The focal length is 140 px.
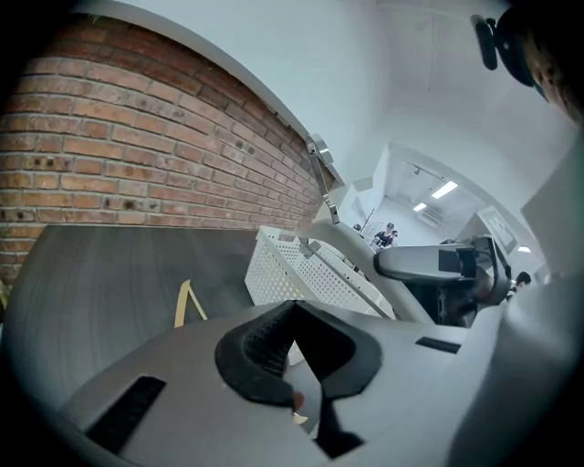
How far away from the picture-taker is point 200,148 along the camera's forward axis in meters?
0.439

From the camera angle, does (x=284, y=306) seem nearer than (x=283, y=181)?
Yes

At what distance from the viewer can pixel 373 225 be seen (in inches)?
152.55

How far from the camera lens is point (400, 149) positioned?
1.204 metres

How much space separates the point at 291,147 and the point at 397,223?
596.7cm

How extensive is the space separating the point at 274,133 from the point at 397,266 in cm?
80.8

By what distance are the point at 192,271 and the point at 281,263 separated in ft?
1.018

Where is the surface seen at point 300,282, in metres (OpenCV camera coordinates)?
(0.017, 0.095, 0.256)

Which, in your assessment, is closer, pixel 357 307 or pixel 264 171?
pixel 357 307

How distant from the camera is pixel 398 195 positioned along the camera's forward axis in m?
4.528

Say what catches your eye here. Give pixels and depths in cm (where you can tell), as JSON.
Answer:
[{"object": "wooden hanger", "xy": [182, 304]}, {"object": "white perforated basket", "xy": [282, 275], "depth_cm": 30.4}, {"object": "brick wall", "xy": [137, 137]}]

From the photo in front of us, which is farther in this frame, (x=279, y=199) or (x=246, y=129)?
(x=279, y=199)

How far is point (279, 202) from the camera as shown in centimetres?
98.4

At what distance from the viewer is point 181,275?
13.46 inches

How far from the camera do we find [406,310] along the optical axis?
101mm

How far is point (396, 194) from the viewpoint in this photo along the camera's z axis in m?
4.615

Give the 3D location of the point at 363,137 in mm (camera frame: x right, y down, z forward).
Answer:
(717, -961, 1126)

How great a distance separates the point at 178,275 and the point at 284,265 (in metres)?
0.331
